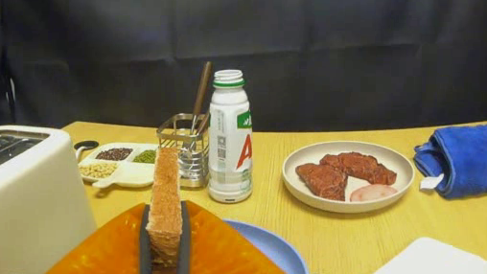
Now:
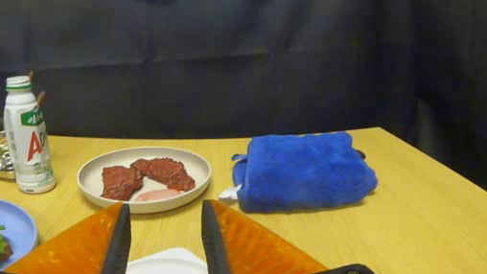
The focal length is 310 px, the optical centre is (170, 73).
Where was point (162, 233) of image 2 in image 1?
[391, 228]
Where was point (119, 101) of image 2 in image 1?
[279, 92]
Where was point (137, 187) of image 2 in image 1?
[344, 185]
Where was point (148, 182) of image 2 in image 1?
[349, 179]
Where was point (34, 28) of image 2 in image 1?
[183, 13]
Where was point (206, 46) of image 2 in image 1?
[365, 35]
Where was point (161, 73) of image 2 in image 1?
[323, 63]
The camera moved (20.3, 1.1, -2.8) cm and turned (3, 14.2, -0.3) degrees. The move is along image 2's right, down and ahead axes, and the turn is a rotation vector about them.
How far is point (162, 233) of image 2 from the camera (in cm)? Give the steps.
Same point in image 1: (391, 228)
Lens distortion: too large to triangulate
Depth by eye ≈ 31.8 cm
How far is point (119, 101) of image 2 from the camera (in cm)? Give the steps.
Same point in image 1: (279, 92)
Lens distortion: too large to triangulate
Depth by eye ≈ 74.9 cm
